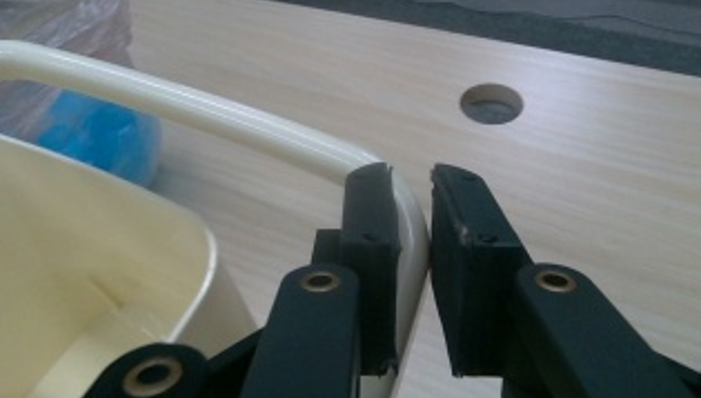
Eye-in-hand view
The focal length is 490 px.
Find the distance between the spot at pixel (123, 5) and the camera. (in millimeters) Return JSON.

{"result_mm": 267}

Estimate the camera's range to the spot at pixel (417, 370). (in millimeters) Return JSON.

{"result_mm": 265}

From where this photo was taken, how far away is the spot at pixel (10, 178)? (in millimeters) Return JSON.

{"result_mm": 217}

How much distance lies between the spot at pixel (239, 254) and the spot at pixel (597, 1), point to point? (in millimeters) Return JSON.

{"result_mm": 1666}

